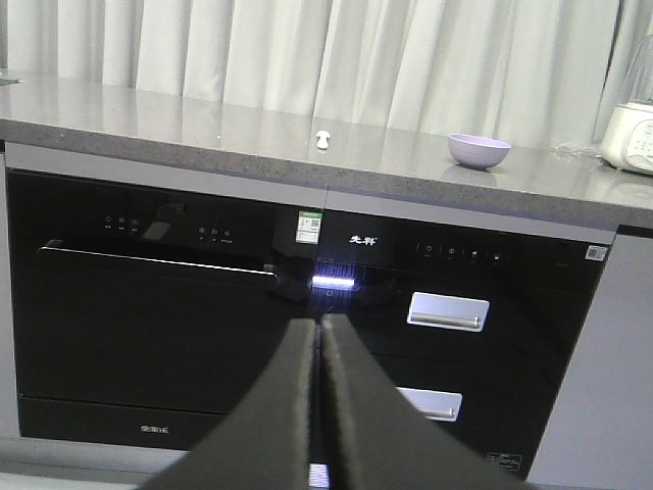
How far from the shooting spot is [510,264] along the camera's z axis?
103.3 centimetres

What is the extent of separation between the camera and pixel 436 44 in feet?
4.80

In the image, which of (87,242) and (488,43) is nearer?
(87,242)

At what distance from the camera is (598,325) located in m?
1.08

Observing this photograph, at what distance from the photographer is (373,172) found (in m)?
0.94

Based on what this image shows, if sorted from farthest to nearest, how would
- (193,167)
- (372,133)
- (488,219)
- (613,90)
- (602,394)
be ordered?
1. (613,90)
2. (372,133)
3. (602,394)
4. (488,219)
5. (193,167)

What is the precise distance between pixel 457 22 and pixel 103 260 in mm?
1162

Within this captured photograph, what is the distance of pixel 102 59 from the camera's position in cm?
150.7

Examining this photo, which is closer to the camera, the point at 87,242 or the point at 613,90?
the point at 87,242

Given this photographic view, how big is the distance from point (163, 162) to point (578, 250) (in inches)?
32.45

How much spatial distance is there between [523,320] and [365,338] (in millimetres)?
334

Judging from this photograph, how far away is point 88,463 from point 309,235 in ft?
2.48

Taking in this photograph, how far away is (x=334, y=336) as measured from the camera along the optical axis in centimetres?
10.6

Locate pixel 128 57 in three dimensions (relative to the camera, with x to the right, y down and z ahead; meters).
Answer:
(-0.543, -0.485, 1.491)

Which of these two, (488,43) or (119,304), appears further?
(488,43)

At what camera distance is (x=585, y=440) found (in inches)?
47.05

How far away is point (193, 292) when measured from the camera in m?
1.02

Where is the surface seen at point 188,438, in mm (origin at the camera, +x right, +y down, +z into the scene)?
(-283, 479, 1147)

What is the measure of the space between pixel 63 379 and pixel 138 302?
0.807ft

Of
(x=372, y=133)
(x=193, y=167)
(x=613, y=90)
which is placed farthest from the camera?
(x=613, y=90)

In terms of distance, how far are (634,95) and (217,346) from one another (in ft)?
4.34

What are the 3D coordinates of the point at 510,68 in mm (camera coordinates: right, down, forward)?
(583, -463, 1527)

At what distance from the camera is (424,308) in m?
1.06
